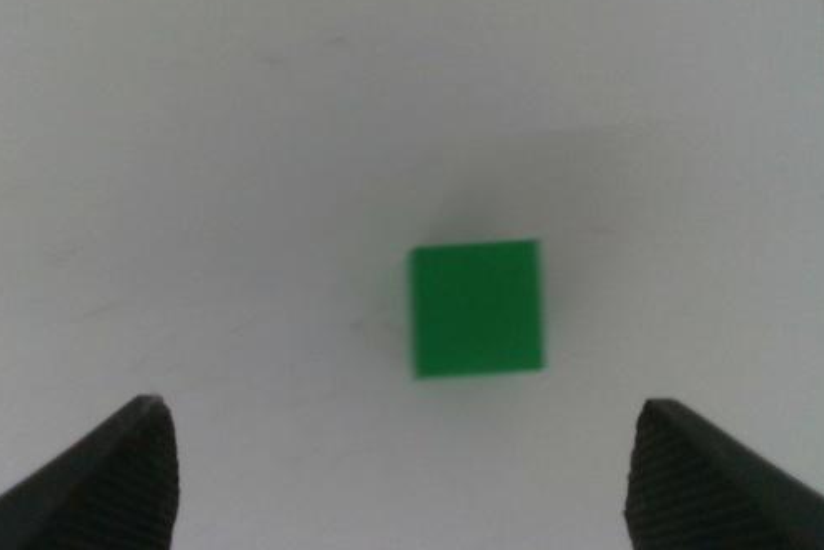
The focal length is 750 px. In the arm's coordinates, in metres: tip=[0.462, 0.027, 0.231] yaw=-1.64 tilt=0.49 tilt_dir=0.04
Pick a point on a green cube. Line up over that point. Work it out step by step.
Green cube: at (476, 310)
Where the gripper would land: (408, 388)
Offset right in the image ≈ 0.029 m
Offset up in the image ≈ 0.033 m
Image right, in the arm's axes = (cos(yaw), sin(yaw)) = (cos(-1.64), sin(-1.64)) = (-0.069, -0.998)
Image up, in the arm's axes = (-sin(yaw), cos(yaw)) = (0.998, -0.069)
Move = offset right · image right + offset up · image up = 0.029 · (-0.069, -0.998) + 0.033 · (0.998, -0.069) = (0.031, -0.031) m
Target = tip + move = (0.462, 0.027) + (0.031, -0.031) = (0.493, -0.004) m
Distance to move = √(0.031² + (-0.031)²) = 0.044 m
Lined up to begin with (within 0.02 m)? 0.044 ≥ 0.02, so no
